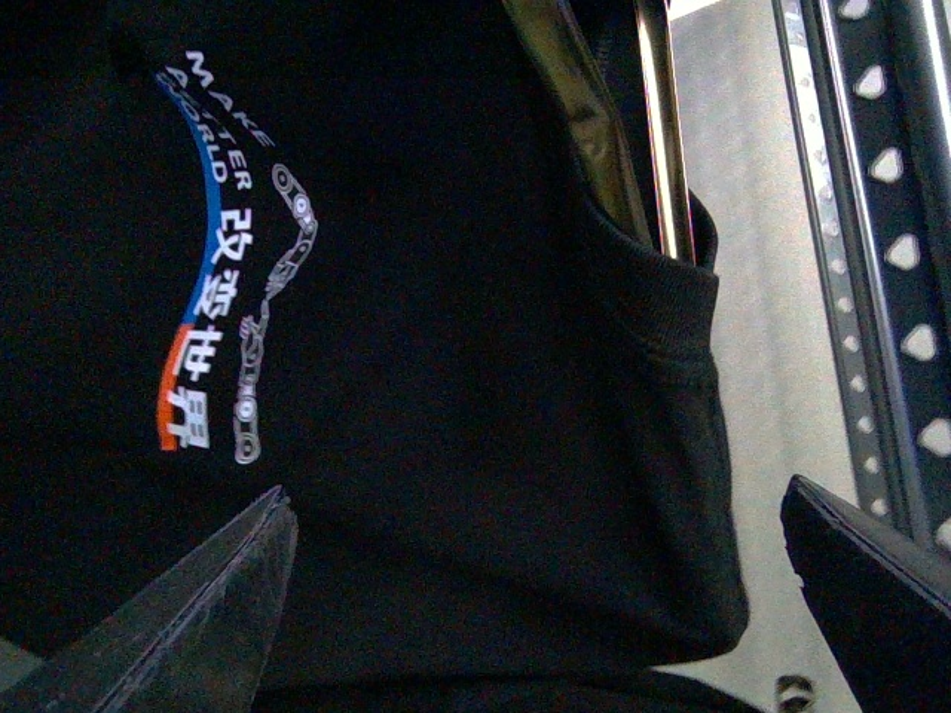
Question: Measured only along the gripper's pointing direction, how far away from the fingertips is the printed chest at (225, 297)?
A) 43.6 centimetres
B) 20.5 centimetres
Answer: B

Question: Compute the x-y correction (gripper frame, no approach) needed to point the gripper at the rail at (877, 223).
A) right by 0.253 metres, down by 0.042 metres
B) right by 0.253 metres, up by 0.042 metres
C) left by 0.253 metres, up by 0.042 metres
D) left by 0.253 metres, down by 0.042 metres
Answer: A

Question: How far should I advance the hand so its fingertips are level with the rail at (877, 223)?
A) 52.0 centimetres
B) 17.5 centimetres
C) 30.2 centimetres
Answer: C

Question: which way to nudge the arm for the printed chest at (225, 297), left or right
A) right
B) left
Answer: B

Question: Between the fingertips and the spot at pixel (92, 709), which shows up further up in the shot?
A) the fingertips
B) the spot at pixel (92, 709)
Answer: A

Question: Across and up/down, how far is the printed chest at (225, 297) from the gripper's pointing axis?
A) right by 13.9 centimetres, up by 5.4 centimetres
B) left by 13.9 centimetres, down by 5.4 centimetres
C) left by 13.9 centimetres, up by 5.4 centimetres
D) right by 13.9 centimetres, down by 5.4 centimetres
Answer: B

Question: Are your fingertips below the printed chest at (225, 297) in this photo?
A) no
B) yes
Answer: B

